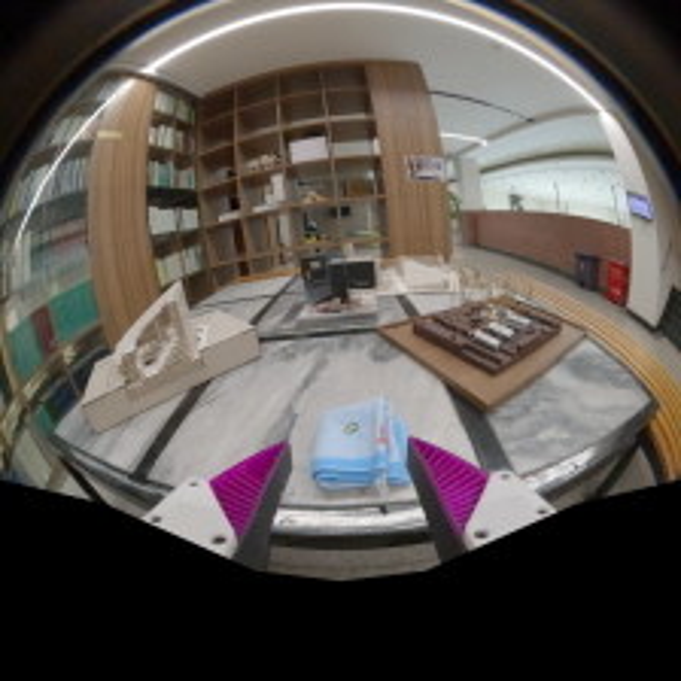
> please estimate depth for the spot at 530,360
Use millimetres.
518 millimetres
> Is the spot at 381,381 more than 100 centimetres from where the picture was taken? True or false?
false
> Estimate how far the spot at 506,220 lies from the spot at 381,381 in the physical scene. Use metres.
6.555 metres
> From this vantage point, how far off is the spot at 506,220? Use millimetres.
4958 millimetres
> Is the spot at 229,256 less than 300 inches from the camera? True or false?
true
